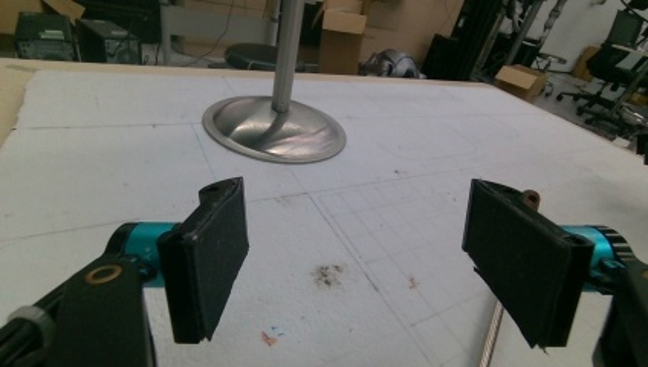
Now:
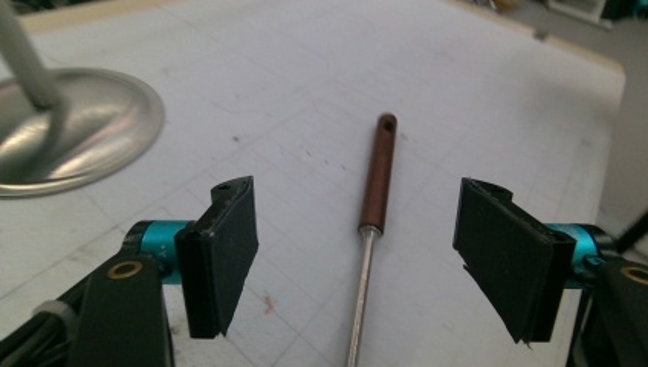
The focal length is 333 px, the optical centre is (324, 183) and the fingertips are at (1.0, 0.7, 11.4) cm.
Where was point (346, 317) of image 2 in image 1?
[479, 316]
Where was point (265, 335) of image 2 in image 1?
[407, 302]
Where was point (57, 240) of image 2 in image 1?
[267, 187]
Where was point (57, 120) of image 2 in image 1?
[278, 121]
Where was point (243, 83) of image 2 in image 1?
[405, 140]
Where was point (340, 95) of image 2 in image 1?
[484, 170]
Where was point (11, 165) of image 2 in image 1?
[245, 135]
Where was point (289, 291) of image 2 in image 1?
[431, 281]
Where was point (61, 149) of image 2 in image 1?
[278, 137]
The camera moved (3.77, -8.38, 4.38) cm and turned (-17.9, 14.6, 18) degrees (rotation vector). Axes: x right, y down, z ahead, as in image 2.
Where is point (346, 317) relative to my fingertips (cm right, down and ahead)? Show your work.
In image 1: (479, 316)
Lens distortion: small
Corrected for the turn = (479, 316) rotated by (17.9, -14.6, -18) degrees = (394, 166)
Shift in y = 166 - 317 = -151 px
Pixels from centre = 166 - 183 = -17 px
Depth = (focal length * move down - pixels from centre * move ahead) / shift = (333 * (-8.38) - (-17) * 4.38) / (-151) = (-2790.54 - (-74.46)) / (-151) = -2716.08 / (-151) = 18.0 cm
Right of the camera = (x - centre x) * depth / focal length = (346 - 324) * 18.0 / 333 = 1.2 cm
Down from the camera = (y - centre y) * depth / focal length = (317 - 183) * 18.0 / 333 = 7.2 cm
Offset = (right, down, depth) - fingertips = (1.2, 7.2, 18.0) - (1.0, 0.7, 11.4) = (0.2, 6.5, 6.6) cm
Is that point where the fingertips would close? no
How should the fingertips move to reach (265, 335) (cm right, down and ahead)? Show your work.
In image 1: (407, 302)
Lens distortion: small
Corrected for the turn = (407, 302) rotated by (17.9, -14.6, -18) degrees = (333, 176)
Shift in y = 176 - 335 = -159 px
Pixels from centre = 176 - 183 = -7 px
Depth = (focal length * move down - pixels from centre * move ahead) / shift = (333 * (-8.38) - (-7) * 4.38) / (-159) = (-2790.54 - (-30.66)) / (-159) = -2759.88 / (-159) = 17.4 cm
Right of the camera = (x - centre x) * depth / focal length = (265 - 324) * 17.4 / 333 = -3.1 cm
Down from the camera = (y - centre y) * depth / focal length = (335 - 183) * 17.4 / 333 = 7.9 cm
Offset = (right, down, depth) - fingertips = (-3.1, 7.9, 17.4) - (1.0, 0.7, 11.4) = (-4.1, 7.2, 6.0) cm
Is that point where the fingertips would close? no
